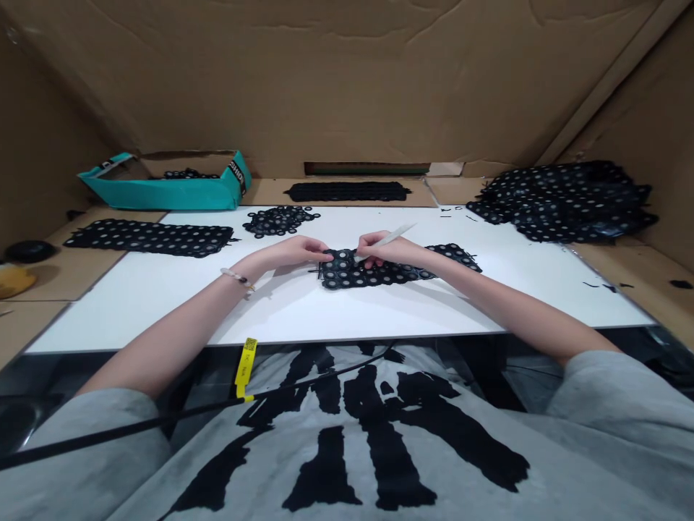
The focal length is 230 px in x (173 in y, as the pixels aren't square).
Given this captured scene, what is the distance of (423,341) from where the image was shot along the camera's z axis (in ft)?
1.452

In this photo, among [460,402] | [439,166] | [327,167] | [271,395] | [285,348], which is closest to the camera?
[460,402]

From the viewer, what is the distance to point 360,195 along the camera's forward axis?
0.586 m

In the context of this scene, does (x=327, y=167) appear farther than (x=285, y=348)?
Yes

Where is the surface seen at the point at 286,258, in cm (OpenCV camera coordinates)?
(-9.2, -0.4, 35.2)

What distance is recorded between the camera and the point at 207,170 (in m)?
0.611

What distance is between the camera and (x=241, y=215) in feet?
1.759

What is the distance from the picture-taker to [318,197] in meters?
0.581

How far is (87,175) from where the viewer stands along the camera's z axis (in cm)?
46.1

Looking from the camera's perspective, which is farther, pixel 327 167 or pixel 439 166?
pixel 439 166

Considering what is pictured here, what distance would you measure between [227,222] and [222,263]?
0.148m

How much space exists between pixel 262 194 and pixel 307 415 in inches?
23.45

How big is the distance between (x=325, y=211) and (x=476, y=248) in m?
0.347

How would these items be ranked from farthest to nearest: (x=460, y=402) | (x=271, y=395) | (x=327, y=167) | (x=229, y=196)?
(x=327, y=167), (x=229, y=196), (x=271, y=395), (x=460, y=402)

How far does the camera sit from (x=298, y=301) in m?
0.359

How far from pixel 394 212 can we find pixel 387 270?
0.782ft

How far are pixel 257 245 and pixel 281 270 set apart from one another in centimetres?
10.6

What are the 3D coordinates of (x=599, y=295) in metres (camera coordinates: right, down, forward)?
(0.416, 0.076, 0.386)

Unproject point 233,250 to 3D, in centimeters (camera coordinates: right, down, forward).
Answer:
(-22.0, -2.7, 45.2)

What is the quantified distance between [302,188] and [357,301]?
447 millimetres

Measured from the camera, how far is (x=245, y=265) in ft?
1.040

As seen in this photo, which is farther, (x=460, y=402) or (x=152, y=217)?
(x=152, y=217)

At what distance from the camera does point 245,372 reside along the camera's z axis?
16.3 cm
